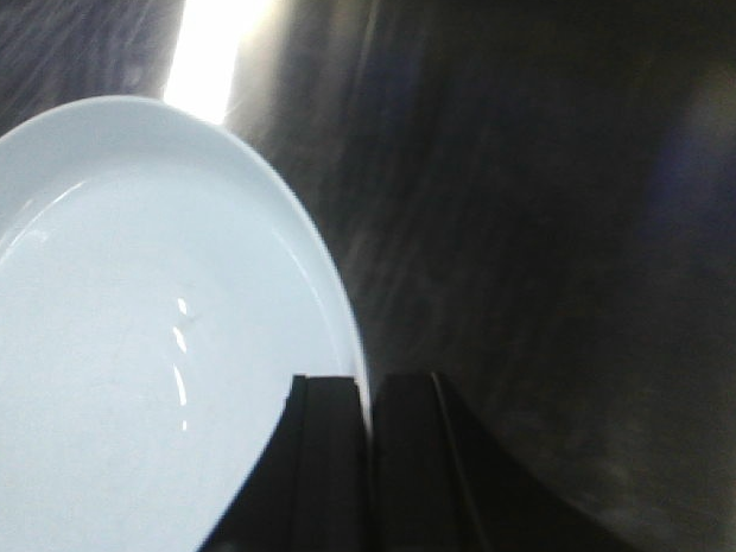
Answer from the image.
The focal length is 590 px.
Measure the straight-line distance from the spot at (393,170) to the plate located at (131,349). Use cm. Roughly is fine. Reply in plain English.
The estimated distance from the plate located at (131,349) to the spot at (393,170) is 16 centimeters.
Check whether the distance from the camera to the plate located at (131,349) exceeds 10 centimeters.
Yep.
Who is nearer to the camera, the spot at (52,482) or the spot at (436,194)? Reply in plain English.
Weighing the spot at (52,482) against the spot at (436,194) for camera distance, the nearer is the spot at (52,482).
For the spot at (587,87) and the spot at (87,122), which is farther from the camera? Reply in plain English.
Out of the spot at (587,87) and the spot at (87,122), the one further from the camera is the spot at (587,87).
